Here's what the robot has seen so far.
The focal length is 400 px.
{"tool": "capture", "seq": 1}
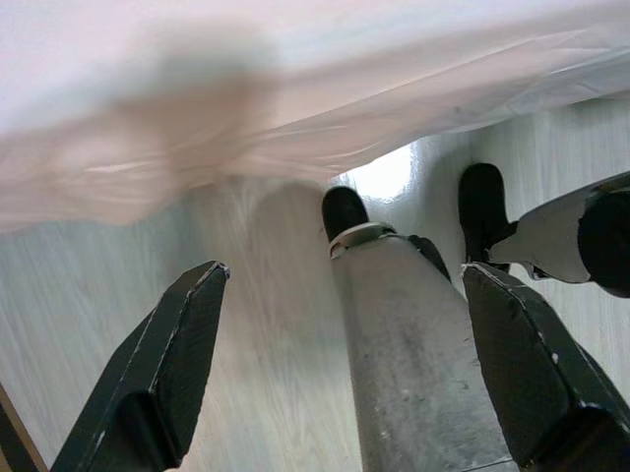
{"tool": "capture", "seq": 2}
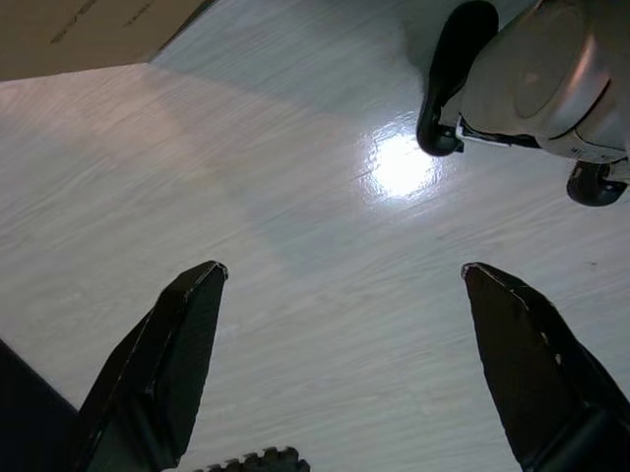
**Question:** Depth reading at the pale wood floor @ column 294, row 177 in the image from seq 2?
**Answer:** Around 60.6 cm.

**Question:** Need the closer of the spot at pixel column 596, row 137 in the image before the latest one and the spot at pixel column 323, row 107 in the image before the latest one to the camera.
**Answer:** The spot at pixel column 323, row 107 in the image before the latest one, it seems.

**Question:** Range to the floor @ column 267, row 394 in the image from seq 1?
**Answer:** Estimated at 70.7 cm.

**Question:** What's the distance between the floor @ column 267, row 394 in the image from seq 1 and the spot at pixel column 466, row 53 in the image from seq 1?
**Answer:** 65.8 cm or so.

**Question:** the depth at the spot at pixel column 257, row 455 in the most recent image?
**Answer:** About 86.9 cm.

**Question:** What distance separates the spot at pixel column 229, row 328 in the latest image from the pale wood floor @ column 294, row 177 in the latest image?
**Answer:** I get 31.6 cm.

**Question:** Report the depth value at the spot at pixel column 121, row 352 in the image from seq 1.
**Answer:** Its depth is about 7.3 cm.

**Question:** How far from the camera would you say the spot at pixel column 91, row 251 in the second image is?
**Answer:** I'd say 69.3 cm.

